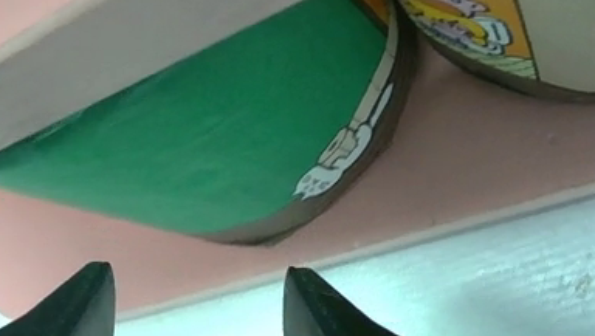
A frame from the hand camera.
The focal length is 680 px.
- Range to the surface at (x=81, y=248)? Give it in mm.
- Roughly 269 mm from the viewpoint.
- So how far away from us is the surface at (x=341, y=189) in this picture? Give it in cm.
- I'd say 21.3 cm.
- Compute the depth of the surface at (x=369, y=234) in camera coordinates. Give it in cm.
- Roughly 21.7 cm from the viewpoint.
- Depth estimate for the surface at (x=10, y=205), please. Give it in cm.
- Approximately 29.2 cm.
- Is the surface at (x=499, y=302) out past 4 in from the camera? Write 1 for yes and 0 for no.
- 1
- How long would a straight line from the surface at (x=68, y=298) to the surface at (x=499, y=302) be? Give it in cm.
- 15.2 cm
